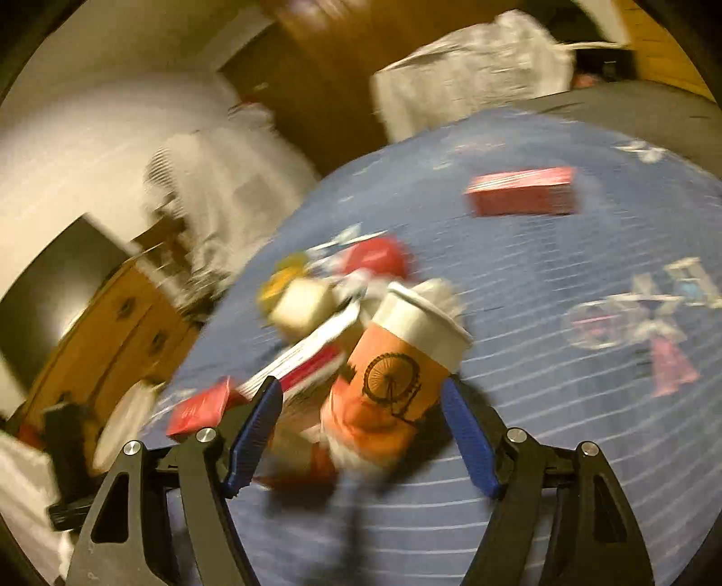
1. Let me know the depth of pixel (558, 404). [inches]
about 5 inches
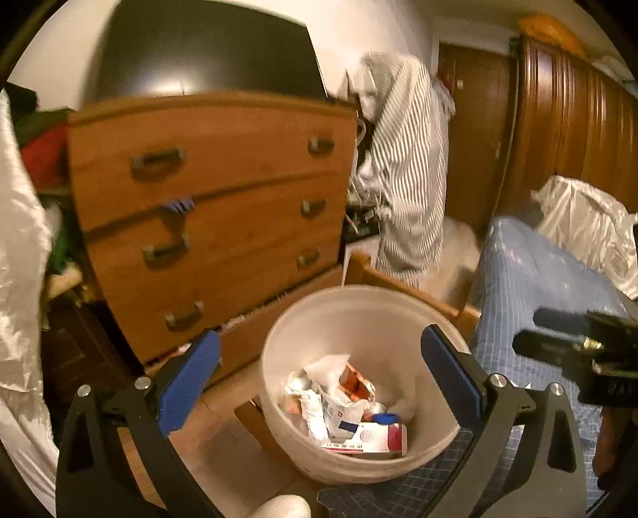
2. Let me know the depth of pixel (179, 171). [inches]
about 14 inches
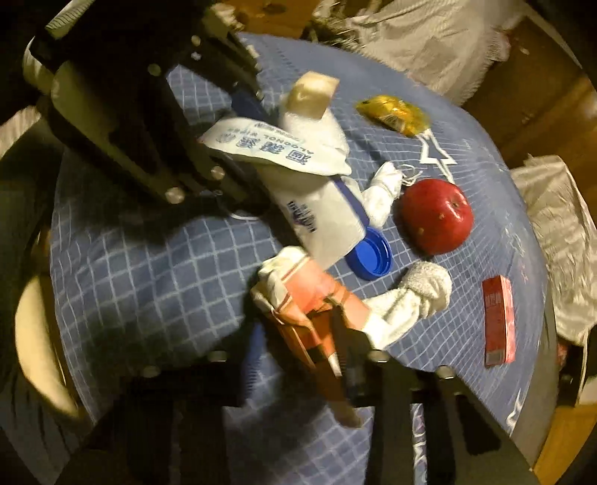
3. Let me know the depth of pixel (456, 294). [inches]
about 9 inches
